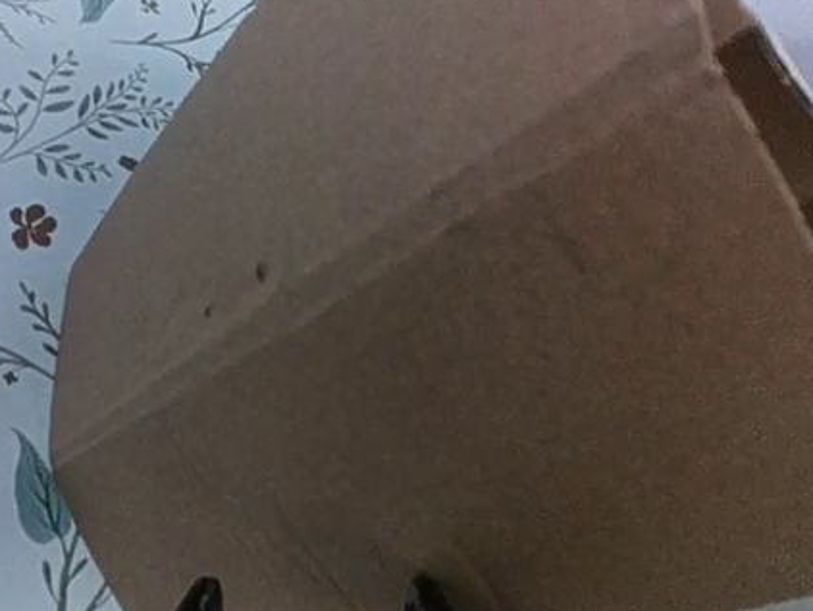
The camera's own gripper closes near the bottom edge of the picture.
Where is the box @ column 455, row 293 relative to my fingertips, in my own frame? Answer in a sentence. You'd move 1.5 cm right, 5.5 cm up and 0.1 cm forward.
